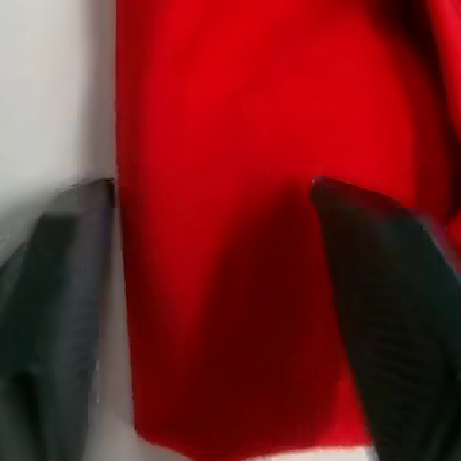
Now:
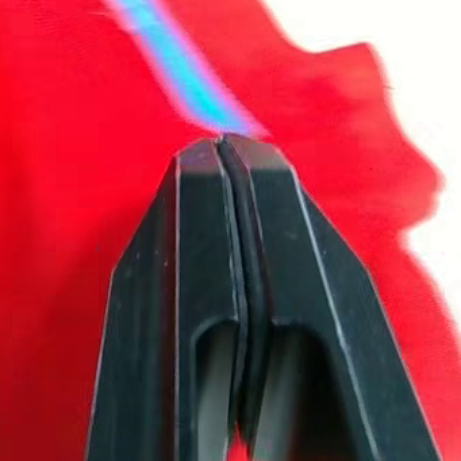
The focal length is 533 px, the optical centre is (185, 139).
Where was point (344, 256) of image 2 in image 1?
on the gripper
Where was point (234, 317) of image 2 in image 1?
on the gripper
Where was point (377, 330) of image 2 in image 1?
on the gripper
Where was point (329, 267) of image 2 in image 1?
on the gripper
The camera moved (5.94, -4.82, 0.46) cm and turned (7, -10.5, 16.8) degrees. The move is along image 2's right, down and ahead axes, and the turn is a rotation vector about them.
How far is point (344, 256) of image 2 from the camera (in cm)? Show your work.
In image 1: it moves with the camera, so can't triangulate
Estimated depth: about 6.5 cm
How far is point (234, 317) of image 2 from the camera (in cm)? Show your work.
In image 1: it moves with the camera, so can't triangulate
Estimated depth: about 5.5 cm
